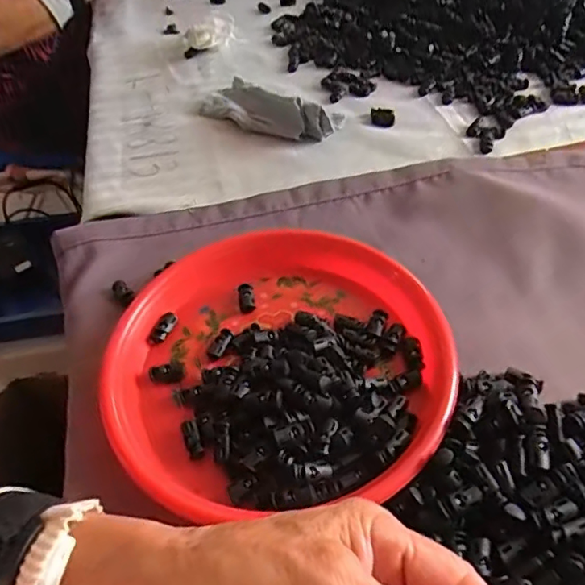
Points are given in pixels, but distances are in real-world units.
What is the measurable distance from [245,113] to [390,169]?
20.1 centimetres

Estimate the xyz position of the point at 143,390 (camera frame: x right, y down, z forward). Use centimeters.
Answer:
(-11.6, 7.6, 41.5)

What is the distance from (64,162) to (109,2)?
13.51 inches

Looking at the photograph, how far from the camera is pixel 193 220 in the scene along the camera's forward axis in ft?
1.775

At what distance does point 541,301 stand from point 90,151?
0.518 m

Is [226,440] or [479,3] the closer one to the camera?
[226,440]

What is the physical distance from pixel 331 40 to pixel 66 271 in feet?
1.662

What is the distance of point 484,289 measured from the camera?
459mm

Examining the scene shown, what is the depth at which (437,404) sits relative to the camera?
1.204ft

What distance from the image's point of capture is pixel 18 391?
0.707 meters

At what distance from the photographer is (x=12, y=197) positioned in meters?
1.021

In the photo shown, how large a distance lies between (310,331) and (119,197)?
0.290m

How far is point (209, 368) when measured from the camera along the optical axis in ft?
1.372

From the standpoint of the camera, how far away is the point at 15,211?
104.7 centimetres

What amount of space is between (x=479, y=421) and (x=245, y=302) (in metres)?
0.208

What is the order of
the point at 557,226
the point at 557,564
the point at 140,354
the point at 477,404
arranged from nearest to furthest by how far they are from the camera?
the point at 557,564, the point at 477,404, the point at 140,354, the point at 557,226

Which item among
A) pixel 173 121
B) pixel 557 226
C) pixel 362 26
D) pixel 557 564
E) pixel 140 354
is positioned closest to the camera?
pixel 557 564

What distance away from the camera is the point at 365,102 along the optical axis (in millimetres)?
667

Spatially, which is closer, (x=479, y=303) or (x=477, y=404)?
(x=477, y=404)

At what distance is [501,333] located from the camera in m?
0.432

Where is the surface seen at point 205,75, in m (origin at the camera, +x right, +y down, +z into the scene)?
(-0.121, -0.304, 0.746)

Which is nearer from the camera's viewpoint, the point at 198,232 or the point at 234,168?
the point at 198,232

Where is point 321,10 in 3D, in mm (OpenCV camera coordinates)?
(45, -435, 822)
